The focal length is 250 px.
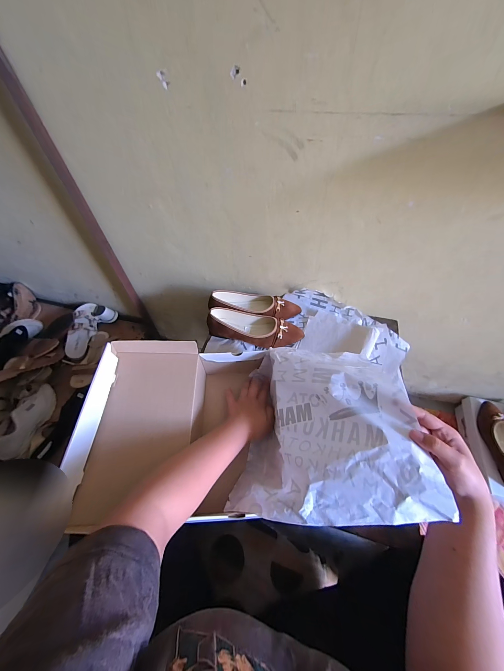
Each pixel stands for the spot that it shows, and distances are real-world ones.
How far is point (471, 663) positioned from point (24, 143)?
1166 mm

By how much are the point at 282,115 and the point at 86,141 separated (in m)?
0.423

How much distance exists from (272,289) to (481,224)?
44.7 cm

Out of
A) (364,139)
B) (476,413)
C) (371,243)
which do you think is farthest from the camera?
(476,413)

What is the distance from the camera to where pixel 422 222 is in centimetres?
47.1

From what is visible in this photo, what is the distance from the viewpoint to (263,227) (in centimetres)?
57.1

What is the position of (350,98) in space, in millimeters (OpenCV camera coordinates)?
(146, -353, 366)

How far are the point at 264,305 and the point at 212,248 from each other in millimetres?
208

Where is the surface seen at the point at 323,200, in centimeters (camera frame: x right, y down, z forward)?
(14.0, -26.6, 48.4)

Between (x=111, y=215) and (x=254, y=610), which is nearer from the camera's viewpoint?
(x=254, y=610)

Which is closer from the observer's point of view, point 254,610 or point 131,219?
point 254,610

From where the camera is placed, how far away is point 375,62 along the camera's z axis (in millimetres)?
335

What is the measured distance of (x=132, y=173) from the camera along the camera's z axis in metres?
0.561

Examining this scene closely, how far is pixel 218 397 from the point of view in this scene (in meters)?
0.560

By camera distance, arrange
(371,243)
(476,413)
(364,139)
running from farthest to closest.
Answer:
(476,413) > (371,243) > (364,139)

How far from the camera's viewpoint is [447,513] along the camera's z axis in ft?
0.929

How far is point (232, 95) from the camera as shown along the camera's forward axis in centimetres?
40.7

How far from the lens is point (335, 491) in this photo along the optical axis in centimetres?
32.1

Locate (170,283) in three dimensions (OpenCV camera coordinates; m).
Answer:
(-0.272, -0.175, 0.821)

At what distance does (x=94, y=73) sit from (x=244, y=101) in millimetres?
278

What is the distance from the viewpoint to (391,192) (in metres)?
0.445

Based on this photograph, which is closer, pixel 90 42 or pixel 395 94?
pixel 395 94

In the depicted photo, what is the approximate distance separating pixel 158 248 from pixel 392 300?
2.116 ft
